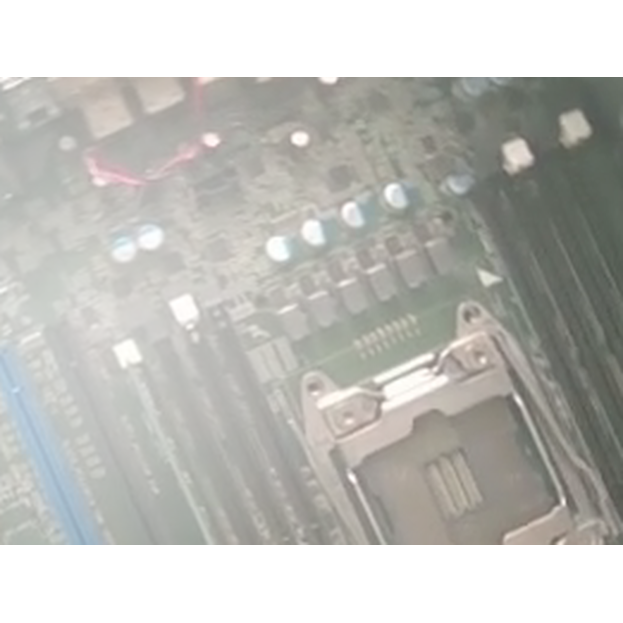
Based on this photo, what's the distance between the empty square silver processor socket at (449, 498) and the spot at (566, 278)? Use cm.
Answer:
8.1 cm
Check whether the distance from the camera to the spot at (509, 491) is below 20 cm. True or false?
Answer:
false
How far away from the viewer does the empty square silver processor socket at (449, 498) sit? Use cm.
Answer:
31.0 cm
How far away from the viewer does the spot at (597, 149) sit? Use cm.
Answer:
32.3 cm
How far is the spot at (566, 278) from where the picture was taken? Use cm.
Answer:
31.6 cm
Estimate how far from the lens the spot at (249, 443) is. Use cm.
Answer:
30.1 cm
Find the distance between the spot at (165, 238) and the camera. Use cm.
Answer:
31.0 cm
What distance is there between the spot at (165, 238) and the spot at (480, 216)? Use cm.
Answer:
10.4 cm
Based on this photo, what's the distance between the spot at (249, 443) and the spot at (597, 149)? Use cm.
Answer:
15.0 cm
